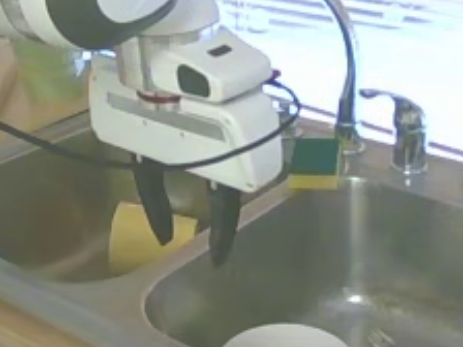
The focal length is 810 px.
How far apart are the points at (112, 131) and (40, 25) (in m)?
0.206
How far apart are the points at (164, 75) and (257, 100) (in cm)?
7.4
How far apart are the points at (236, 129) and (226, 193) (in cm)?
7.9
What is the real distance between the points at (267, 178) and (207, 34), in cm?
12.3
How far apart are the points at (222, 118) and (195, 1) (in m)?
0.092
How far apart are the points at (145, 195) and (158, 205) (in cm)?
1.6
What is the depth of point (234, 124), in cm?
61.6
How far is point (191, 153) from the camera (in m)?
0.672
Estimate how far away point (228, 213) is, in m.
0.692
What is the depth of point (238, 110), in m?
0.621
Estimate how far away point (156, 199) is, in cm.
75.1
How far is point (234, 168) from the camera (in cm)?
64.4
